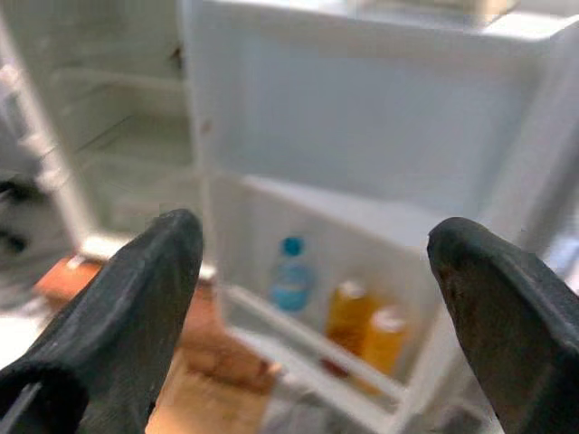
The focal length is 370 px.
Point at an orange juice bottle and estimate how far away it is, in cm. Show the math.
Location: (353, 306)
Edges: (330, 308), (366, 322)
Size in pixels = √((366 - 330)² + (322 - 308)²) = 39 px
True size ≈ 5.7 cm
Distance from the camera = focal length · true size / size in pixels = 370 · 5.7 / 39 = 54.1 cm
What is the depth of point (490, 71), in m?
0.276
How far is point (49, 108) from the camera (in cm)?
70.9
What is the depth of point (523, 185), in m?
0.283
